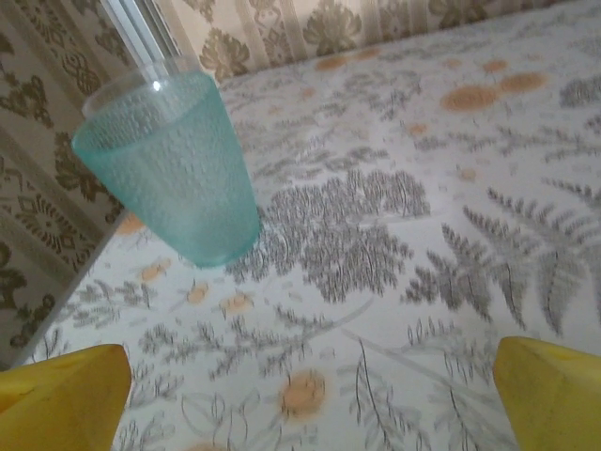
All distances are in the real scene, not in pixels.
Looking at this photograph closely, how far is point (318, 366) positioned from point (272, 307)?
44mm

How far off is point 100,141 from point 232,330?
0.13m

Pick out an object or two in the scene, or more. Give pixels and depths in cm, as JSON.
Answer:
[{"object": "teal cup", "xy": [169, 169], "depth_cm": 17.1}]

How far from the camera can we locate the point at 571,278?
0.16m

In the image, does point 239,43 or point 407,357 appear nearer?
point 407,357

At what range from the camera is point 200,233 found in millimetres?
209

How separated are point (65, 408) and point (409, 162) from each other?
237 mm

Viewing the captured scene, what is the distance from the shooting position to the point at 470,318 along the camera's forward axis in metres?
0.17

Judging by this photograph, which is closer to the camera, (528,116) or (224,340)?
(224,340)

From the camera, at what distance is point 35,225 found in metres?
0.32

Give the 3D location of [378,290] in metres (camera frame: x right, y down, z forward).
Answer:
(0.041, 0.033, 0.189)

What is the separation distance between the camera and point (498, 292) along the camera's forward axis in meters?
0.17

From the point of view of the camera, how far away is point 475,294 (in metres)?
0.17

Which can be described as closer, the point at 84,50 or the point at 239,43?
the point at 84,50

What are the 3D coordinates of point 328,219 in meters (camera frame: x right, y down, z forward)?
(0.019, -0.004, 0.238)

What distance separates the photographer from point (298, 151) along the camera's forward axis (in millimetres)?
309

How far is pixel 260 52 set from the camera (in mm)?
459

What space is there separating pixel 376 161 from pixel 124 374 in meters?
0.22
